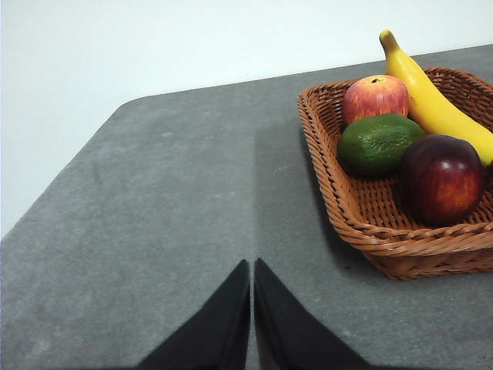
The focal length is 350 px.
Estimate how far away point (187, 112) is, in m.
0.614
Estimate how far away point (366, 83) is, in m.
0.370
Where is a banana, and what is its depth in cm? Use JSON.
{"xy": [432, 111], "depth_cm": 35.2}
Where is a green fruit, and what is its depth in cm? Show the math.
Position in the image: (372, 146)
Endpoints: (351, 172), (399, 115)
Size in the image = √((399 − 351)² + (172 − 115)²) = 75 px
Physical size ≈ 6.9 cm
Distance from the camera = focal length × physical size / size in the image = 350 × 6.9 / 75 = 32.2 cm
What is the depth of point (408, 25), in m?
0.655
